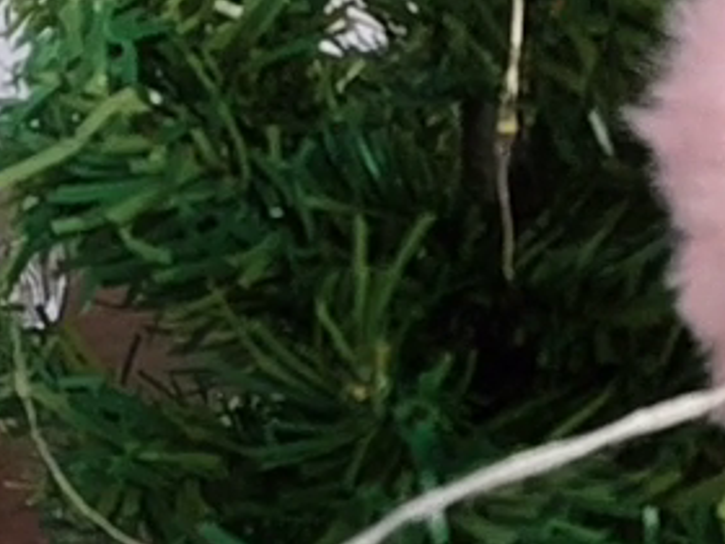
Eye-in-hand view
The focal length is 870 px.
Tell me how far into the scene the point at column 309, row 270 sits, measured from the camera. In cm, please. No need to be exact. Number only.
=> 13
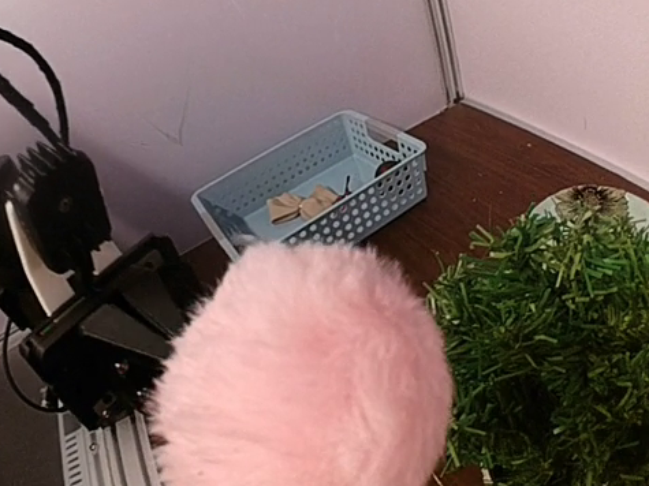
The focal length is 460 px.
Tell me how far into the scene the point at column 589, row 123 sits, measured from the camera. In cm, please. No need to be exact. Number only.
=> 61
